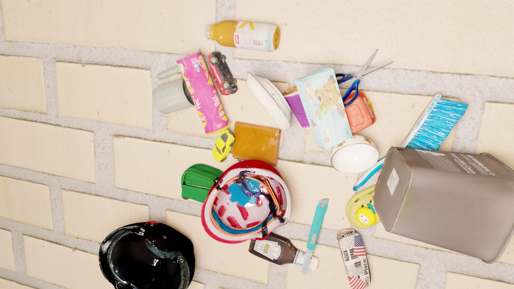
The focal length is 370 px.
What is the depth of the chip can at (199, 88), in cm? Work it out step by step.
Edges: (188, 55), (218, 132)
Actual size parallel to the image plane ~ 21.8 cm
Apparent size = sqrt((218 - 188)**2 + (132 - 55)**2) = 83 px
Depth = focal length * actual size / apparent size = 370 * 21.8 / 83 = 97.2 cm
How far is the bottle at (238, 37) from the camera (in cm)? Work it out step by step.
Edges: (205, 30), (280, 39)
Actual size parallel to the image plane ~ 19.0 cm
Apparent size = sqrt((280 - 205)**2 + (39 - 30)**2) = 76 px
Depth = focal length * actual size / apparent size = 370 * 19.0 / 76 = 92.5 cm
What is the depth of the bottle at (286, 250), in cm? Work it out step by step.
Edges: (251, 241), (316, 267)
Actual size parallel to the image plane ~ 19.9 cm
Apparent size = sqrt((316 - 251)**2 + (267 - 241)**2) = 70 px
Depth = focal length * actual size / apparent size = 370 * 19.9 / 70 = 105.2 cm
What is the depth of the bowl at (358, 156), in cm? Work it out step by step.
Edges: (330, 154), (379, 154)
Actual size parallel to the image plane ~ 11.8 cm
Apparent size = 379 - 330 = 49 px
Depth = focal length * actual size / apparent size = 370 * 11.8 / 49 = 89.1 cm
